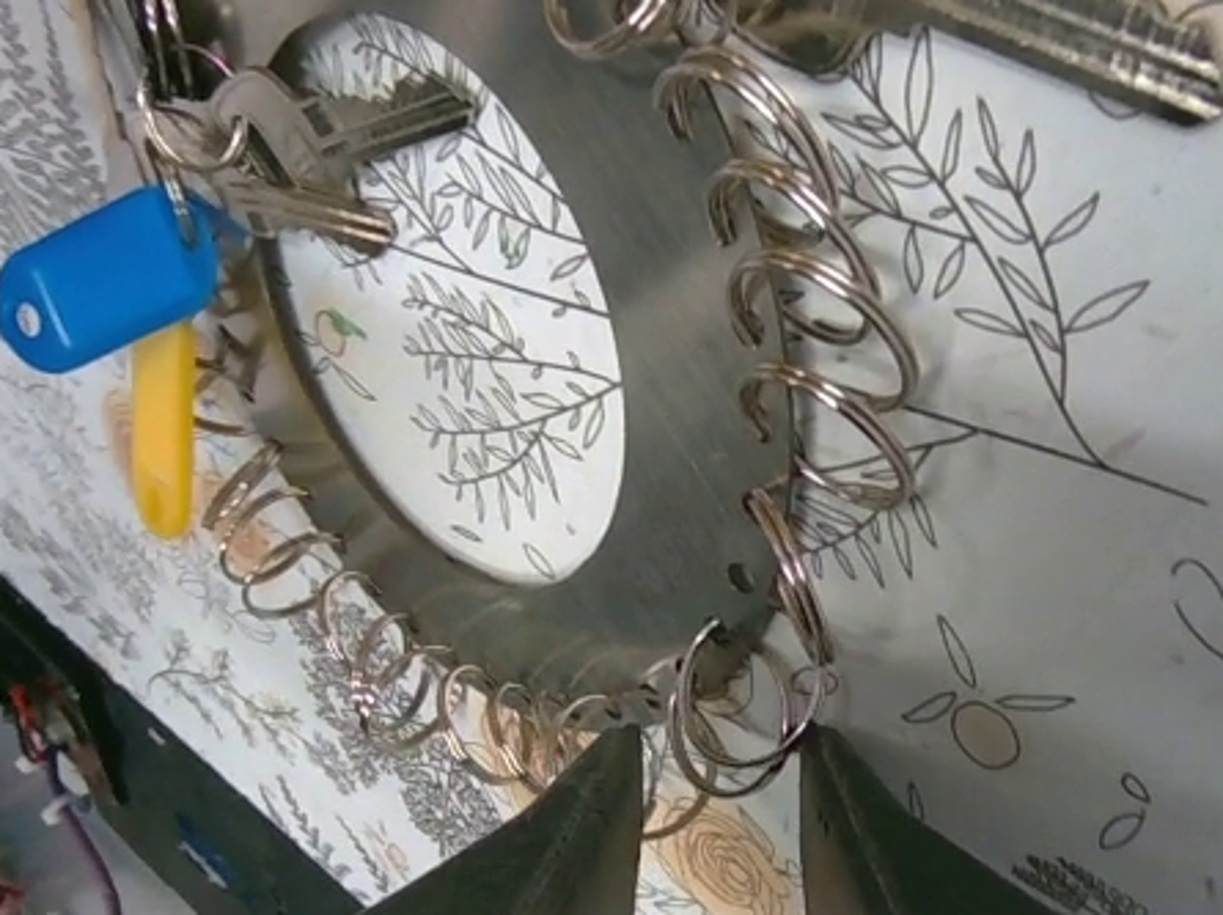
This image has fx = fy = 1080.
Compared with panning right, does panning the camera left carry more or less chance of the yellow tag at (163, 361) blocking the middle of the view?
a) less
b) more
b) more
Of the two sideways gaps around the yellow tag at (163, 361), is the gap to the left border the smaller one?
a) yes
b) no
a) yes
